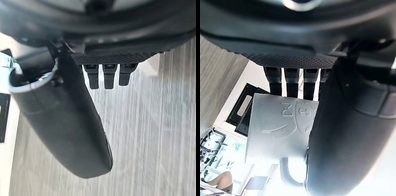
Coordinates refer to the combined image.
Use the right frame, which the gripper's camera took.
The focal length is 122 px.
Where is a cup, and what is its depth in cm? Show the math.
Location: (275, 130)
Endpoints: (276, 161), (286, 97)
Size in pixels = sqrt((286 - 276)^2 + (161 - 97)^2) = 65 px
True size: about 5.9 cm
Distance = focal length * true size / size in pixels = 122 * 5.9 / 65 = 11.1 cm
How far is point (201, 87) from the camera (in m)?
1.084
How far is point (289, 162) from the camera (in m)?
0.100
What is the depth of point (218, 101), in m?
1.414
